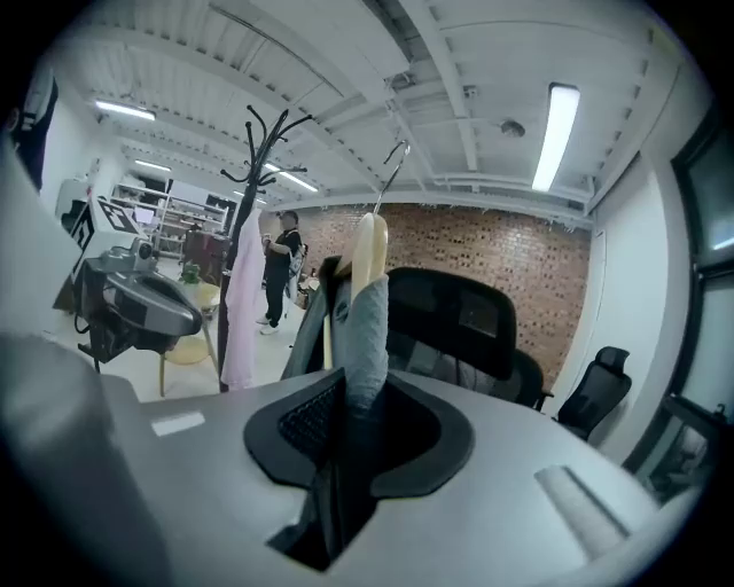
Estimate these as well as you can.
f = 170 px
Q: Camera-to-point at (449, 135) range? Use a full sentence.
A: The distance between the lens and the point at (449, 135) is 1.48 m.
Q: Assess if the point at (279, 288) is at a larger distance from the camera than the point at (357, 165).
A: No
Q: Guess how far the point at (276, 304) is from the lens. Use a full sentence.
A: The estimated depth of the point at (276, 304) from the camera is 2.21 m.
